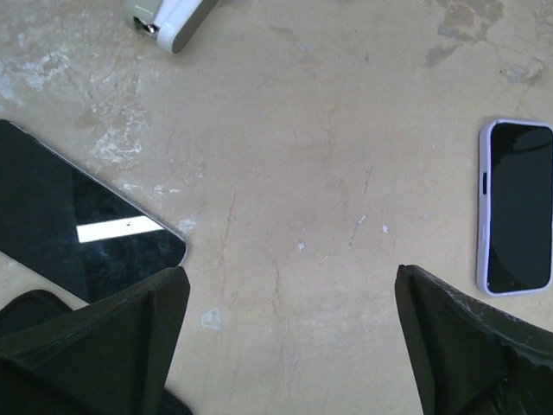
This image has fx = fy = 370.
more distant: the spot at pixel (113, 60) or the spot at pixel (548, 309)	spot at pixel (548, 309)
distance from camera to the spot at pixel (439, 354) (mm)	106
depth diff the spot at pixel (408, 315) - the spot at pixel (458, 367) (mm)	46
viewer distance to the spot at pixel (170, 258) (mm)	262
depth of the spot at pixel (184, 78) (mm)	268
